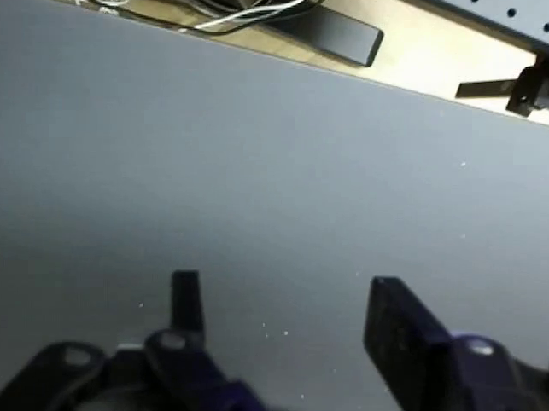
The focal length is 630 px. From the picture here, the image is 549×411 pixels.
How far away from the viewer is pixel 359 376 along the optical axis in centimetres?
54.3

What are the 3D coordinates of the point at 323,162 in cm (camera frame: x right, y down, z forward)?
(3.6, -3.3, 49.9)

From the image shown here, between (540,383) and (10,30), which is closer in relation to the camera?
(540,383)

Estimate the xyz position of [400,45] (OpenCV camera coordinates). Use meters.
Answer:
(0.238, -0.309, 1.293)

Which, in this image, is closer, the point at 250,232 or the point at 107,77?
the point at 107,77

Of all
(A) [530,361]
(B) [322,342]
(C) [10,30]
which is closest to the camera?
(C) [10,30]

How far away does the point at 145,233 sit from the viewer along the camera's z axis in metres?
0.49

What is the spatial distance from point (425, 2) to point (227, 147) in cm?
17.5

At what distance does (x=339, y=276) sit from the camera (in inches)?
20.51

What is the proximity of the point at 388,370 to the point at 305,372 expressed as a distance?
388 millimetres

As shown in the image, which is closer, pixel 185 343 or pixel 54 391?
pixel 54 391

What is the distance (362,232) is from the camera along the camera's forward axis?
20.32 inches

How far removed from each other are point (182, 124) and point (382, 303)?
33.7 centimetres

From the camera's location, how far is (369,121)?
49.8 cm

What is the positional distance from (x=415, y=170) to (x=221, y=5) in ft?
2.45

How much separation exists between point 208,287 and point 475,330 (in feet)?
0.74

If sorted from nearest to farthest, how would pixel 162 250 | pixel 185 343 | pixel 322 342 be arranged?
pixel 185 343 < pixel 162 250 < pixel 322 342

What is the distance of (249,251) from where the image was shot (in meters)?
0.50

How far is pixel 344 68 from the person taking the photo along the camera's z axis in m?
1.26

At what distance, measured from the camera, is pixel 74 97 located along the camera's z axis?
0.46 meters

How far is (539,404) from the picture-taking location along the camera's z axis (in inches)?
4.15

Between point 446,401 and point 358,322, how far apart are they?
16.46 inches

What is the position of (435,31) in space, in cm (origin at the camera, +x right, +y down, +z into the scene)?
(30.3, -33.6, 130.1)
